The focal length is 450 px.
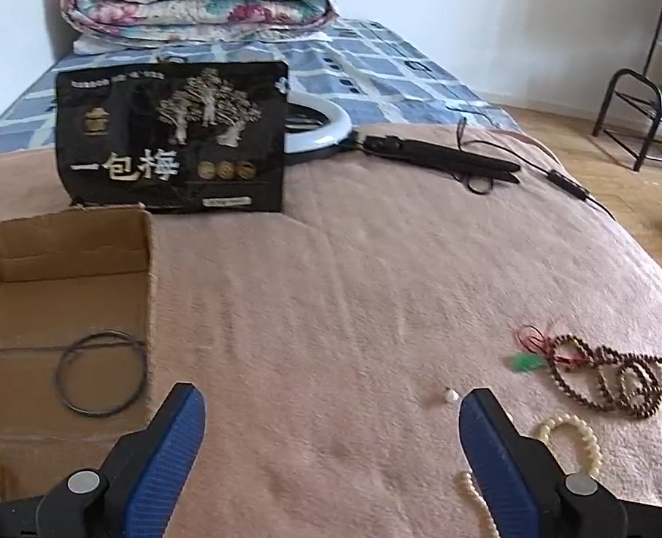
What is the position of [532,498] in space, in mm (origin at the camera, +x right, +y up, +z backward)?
(37, -42, -69)

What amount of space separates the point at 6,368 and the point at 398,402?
0.29 metres

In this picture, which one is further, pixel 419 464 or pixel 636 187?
pixel 636 187

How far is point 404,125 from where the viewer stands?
66.0 cm

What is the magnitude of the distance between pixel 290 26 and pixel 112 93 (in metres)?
0.85

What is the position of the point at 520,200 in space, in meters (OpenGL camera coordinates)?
(0.243, 0.089, -0.540)

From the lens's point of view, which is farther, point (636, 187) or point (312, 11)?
point (636, 187)

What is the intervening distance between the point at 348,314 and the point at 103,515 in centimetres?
29.9

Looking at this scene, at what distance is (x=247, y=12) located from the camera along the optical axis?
3.320ft

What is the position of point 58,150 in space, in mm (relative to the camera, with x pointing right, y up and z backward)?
(-271, 119, -378)

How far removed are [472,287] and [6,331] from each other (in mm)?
406

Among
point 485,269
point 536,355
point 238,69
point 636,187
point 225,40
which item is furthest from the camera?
point 636,187

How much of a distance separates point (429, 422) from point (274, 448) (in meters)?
0.11

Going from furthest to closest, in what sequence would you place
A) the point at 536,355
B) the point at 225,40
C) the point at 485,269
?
the point at 225,40, the point at 485,269, the point at 536,355

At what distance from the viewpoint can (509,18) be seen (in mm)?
1603

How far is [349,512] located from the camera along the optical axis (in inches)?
9.31

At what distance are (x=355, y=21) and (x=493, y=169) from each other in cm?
117.3

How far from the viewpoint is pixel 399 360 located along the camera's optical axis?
32.8 centimetres

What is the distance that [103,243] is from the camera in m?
0.34

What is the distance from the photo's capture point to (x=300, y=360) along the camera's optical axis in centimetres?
31.9

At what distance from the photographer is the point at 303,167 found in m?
0.53

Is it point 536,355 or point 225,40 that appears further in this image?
point 225,40

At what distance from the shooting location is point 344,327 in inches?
13.74
